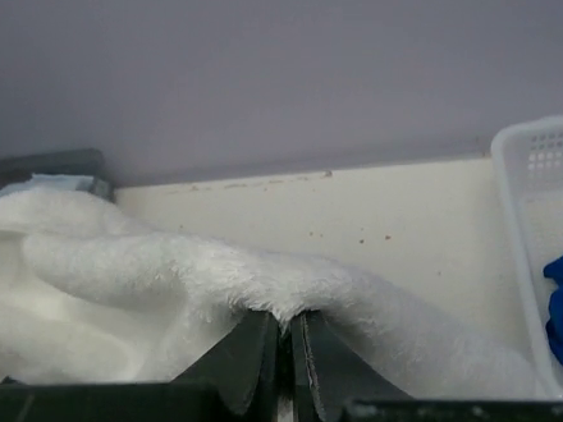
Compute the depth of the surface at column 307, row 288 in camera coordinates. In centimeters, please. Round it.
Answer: 12 cm
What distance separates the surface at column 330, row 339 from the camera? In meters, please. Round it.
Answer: 0.10 m
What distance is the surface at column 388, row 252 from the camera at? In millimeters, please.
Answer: 683 mm
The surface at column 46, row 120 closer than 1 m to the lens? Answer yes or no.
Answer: yes
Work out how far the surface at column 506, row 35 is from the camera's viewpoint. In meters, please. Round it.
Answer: 0.59 m
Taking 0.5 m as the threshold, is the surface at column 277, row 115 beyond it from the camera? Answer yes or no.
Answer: yes
